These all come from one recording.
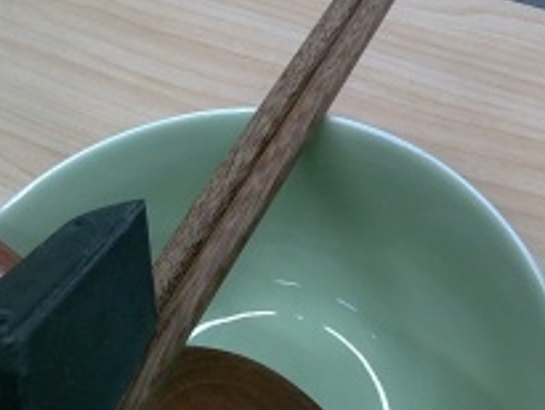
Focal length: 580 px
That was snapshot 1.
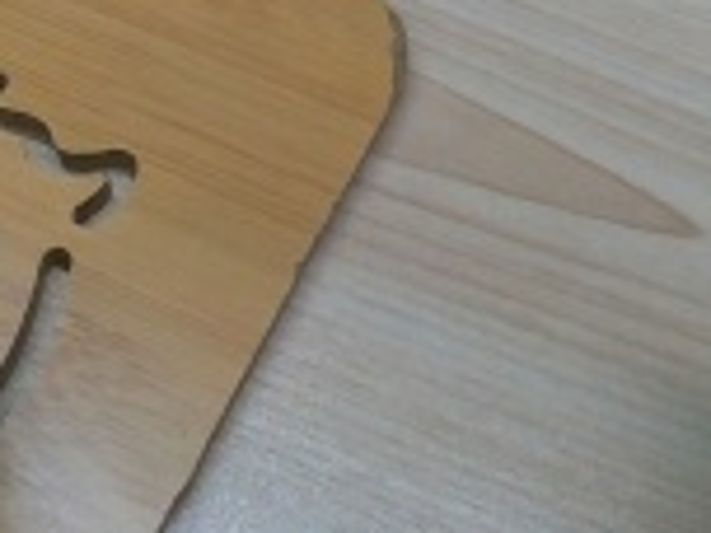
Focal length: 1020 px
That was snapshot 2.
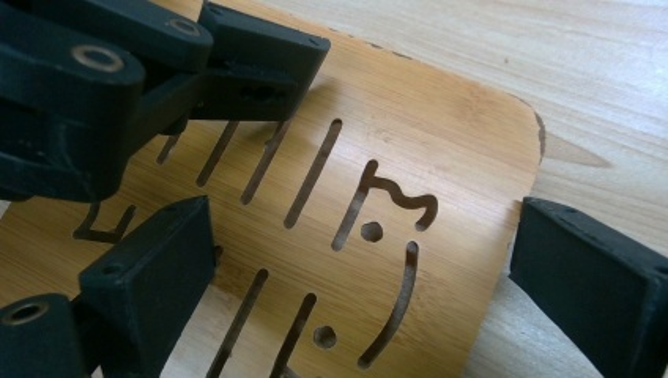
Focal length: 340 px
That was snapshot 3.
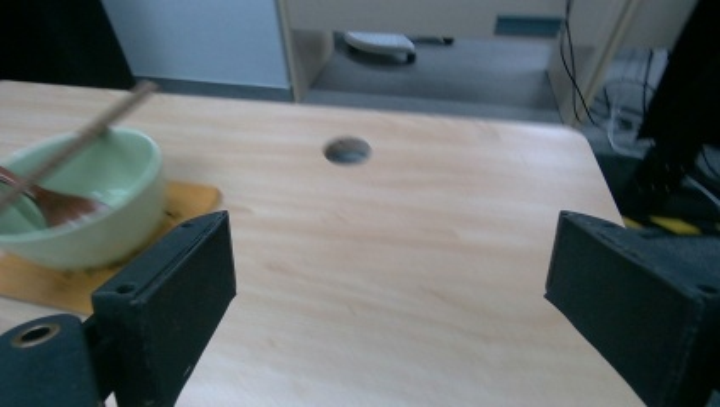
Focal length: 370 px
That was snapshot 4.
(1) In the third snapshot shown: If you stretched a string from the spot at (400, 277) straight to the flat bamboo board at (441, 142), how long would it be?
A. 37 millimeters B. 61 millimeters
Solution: A
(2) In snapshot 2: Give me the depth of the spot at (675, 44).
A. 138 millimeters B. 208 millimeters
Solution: A
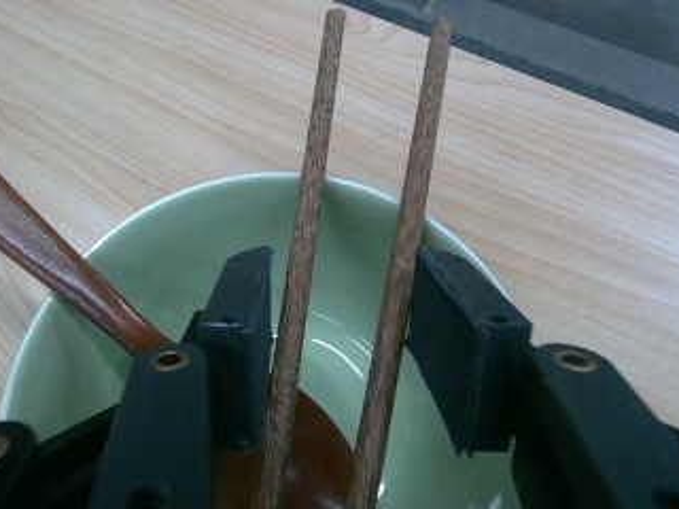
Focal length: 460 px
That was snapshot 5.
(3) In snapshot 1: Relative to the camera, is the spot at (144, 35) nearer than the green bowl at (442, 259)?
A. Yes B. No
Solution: B
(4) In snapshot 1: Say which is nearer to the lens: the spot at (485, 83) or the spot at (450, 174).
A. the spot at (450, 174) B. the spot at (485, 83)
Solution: A
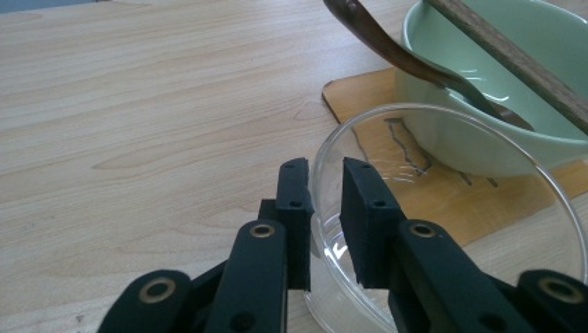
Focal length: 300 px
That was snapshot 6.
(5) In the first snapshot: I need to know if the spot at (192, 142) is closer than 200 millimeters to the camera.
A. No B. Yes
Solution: B
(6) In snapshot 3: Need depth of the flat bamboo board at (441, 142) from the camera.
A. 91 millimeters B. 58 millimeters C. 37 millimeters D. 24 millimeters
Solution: A
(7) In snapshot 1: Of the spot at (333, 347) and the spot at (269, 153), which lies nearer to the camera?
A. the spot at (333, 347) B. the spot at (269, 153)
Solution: B
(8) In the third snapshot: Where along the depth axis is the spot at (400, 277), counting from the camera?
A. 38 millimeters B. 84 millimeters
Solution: B
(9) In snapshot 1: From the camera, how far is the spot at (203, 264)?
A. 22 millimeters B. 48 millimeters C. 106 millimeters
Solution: C
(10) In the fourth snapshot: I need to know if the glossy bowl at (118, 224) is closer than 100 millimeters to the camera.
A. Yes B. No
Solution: B
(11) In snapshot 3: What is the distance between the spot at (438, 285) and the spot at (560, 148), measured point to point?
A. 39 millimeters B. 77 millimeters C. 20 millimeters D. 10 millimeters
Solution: B
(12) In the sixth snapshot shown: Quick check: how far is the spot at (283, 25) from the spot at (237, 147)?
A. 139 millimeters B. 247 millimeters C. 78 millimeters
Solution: A
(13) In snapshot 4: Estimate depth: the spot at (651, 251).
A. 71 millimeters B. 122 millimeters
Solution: A
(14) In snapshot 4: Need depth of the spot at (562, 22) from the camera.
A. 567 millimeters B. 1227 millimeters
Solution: B
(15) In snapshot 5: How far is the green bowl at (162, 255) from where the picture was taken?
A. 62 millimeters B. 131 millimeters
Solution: B
